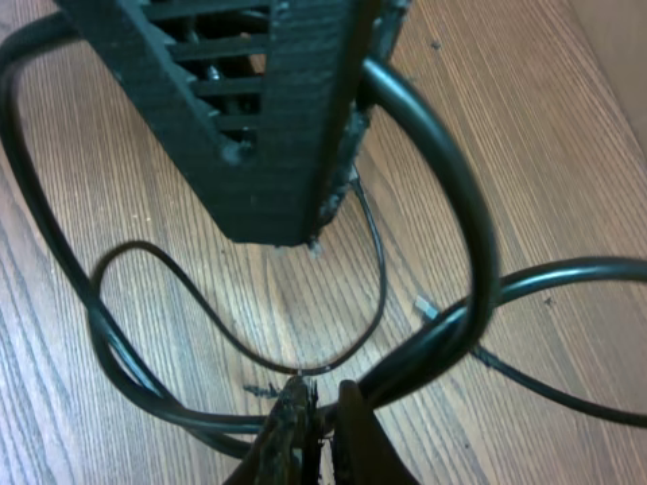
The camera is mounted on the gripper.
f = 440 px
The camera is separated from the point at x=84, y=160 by 0.363 m.
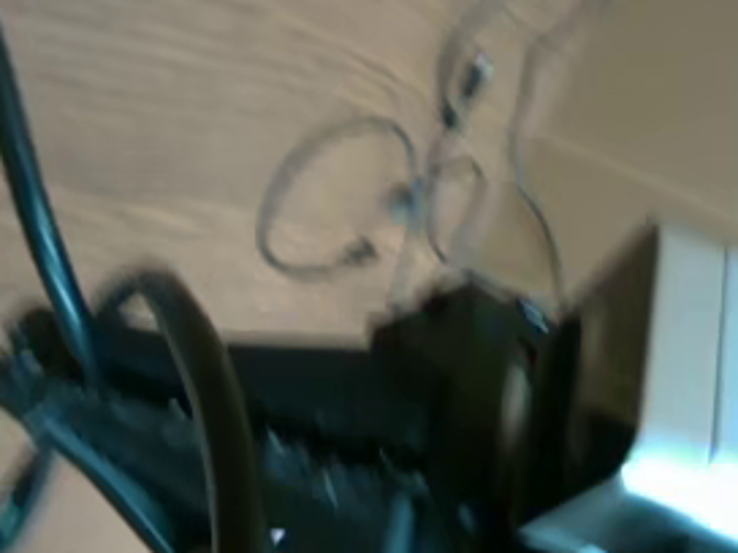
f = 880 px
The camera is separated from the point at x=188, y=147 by 0.490 m.
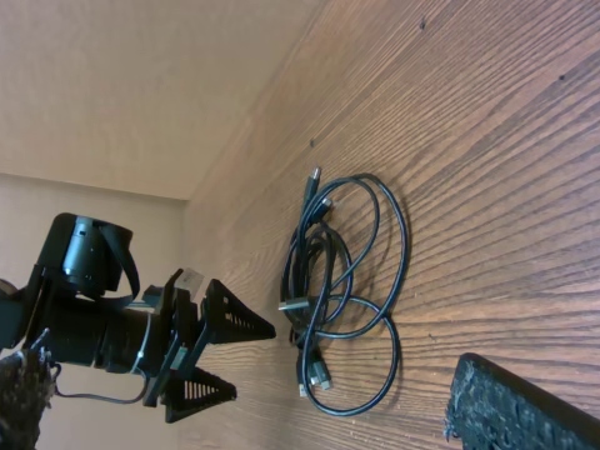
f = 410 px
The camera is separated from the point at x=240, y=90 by 0.635 m.
